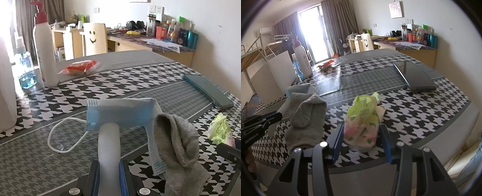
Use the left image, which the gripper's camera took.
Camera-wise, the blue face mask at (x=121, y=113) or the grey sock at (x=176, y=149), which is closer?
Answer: The grey sock is closest.
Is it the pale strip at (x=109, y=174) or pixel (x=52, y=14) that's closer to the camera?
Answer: Should be the pale strip at (x=109, y=174).
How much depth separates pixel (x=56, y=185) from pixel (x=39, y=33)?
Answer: by 114 mm
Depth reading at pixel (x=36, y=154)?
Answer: Its depth is about 151 mm.
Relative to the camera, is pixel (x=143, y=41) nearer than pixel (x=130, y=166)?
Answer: no
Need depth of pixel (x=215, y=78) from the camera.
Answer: It's 988 mm away.
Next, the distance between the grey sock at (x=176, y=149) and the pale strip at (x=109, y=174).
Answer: approx 70 mm
